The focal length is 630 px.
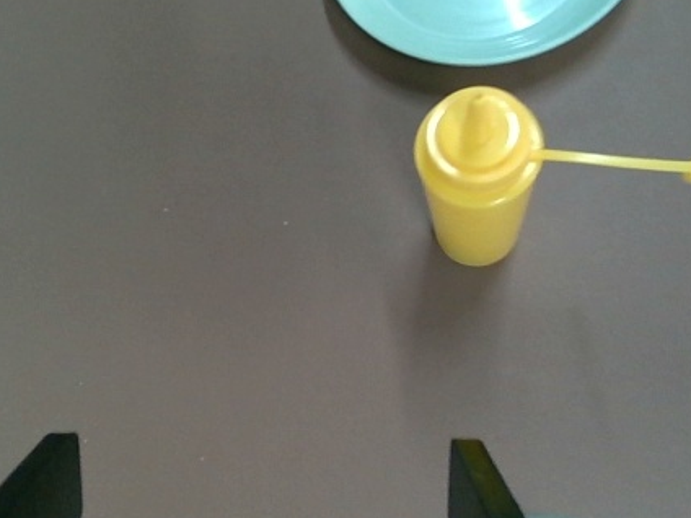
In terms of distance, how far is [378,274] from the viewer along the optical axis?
1.236ft

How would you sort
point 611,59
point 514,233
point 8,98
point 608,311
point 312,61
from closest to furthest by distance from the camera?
point 514,233 → point 608,311 → point 611,59 → point 312,61 → point 8,98

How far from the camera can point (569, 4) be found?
0.375 m

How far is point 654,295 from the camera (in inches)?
13.75

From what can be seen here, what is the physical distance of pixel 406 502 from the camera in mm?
351

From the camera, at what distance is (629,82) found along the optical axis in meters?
0.372

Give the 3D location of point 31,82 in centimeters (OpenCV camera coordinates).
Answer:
(-23.3, -13.1, 44.7)

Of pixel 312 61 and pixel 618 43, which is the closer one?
pixel 618 43

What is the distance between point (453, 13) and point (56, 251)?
0.305 m

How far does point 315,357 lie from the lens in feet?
1.229

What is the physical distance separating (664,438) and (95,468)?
324 mm

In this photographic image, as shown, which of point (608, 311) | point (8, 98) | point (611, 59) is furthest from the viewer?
point (8, 98)

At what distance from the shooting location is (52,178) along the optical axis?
43.0cm

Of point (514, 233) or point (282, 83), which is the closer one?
point (514, 233)

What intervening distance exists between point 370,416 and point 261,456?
0.224 feet

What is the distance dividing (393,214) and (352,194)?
28 millimetres

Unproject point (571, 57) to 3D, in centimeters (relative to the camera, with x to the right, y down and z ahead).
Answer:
(13.6, -12.2, 38.0)

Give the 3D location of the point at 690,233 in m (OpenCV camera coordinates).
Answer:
(0.187, -0.014, 0.352)

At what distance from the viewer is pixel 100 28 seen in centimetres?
44.5

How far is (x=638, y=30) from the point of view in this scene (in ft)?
1.234

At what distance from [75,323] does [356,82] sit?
241 mm

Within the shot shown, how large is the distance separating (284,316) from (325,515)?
11.3cm

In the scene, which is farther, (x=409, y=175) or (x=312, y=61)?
(x=312, y=61)
